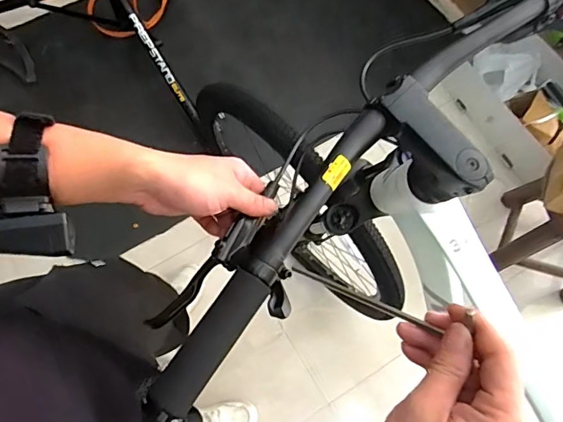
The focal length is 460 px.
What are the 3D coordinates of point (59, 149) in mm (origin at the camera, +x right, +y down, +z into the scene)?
(-164, -45, 340)

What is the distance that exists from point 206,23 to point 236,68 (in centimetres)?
19.9

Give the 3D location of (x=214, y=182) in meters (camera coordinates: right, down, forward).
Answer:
(-0.057, -0.024, 0.389)

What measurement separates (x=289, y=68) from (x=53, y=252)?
1.580m

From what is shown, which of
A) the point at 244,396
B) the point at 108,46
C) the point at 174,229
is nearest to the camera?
the point at 244,396

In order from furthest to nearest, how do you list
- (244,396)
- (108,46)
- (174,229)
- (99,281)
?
(108,46)
(174,229)
(244,396)
(99,281)

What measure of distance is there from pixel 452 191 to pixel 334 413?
95.4 cm

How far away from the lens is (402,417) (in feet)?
0.883

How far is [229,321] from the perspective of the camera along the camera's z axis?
1.277 ft

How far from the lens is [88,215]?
1452 mm

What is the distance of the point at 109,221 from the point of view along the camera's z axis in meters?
1.467

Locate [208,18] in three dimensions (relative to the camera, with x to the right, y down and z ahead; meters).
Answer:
(-0.280, -0.743, 1.773)

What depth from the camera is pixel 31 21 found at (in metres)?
1.783

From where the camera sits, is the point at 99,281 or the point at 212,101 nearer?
the point at 99,281

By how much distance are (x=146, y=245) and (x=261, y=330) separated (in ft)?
1.458

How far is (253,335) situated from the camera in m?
1.342

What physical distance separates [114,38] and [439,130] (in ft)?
5.278

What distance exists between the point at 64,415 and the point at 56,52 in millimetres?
1714

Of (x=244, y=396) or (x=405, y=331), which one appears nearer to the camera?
(x=405, y=331)

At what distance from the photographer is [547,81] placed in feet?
5.214

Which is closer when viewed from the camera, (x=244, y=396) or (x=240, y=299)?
(x=240, y=299)

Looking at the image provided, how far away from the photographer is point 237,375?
4.354 ft

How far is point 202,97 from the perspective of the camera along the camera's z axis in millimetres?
1028
